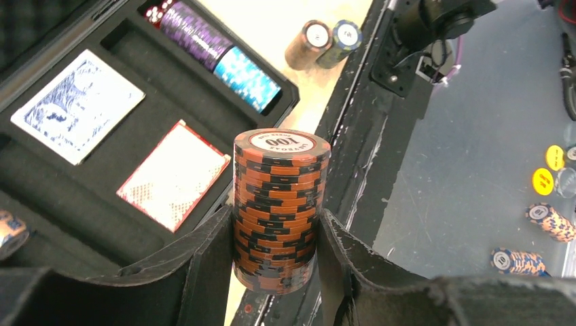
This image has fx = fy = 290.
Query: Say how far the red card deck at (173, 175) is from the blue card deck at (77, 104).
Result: Somewhere around 10.8cm.
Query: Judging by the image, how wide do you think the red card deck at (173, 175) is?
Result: Looks like 9.1cm.
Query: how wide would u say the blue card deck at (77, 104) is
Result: 9.2cm wide.
